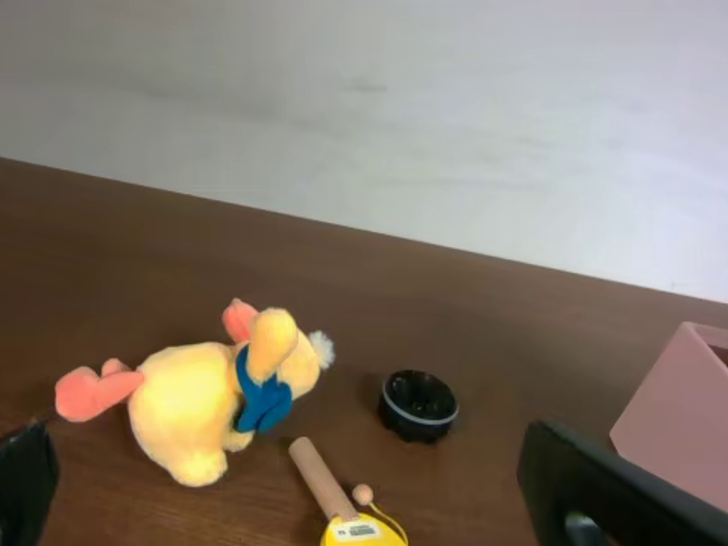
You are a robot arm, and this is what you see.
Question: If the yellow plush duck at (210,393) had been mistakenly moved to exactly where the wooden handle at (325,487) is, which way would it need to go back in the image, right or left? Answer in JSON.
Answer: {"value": "left"}

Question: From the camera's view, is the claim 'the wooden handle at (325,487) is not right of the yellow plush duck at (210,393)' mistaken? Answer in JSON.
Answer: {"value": "yes"}

